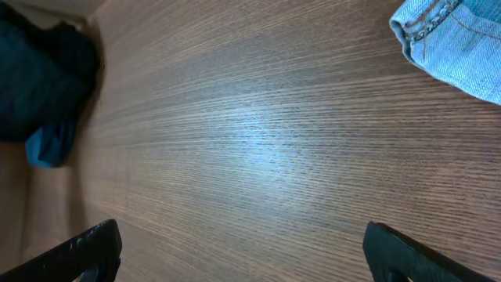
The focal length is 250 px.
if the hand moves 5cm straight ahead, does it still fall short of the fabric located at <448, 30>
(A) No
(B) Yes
(B) Yes
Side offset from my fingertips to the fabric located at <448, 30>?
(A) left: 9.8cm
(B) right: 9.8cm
(B) right: 9.8cm
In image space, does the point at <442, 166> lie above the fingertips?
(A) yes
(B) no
(A) yes
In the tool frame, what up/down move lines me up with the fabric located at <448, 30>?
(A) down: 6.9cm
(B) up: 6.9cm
(B) up: 6.9cm
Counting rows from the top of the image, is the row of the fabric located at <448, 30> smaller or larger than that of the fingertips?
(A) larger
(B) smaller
(B) smaller
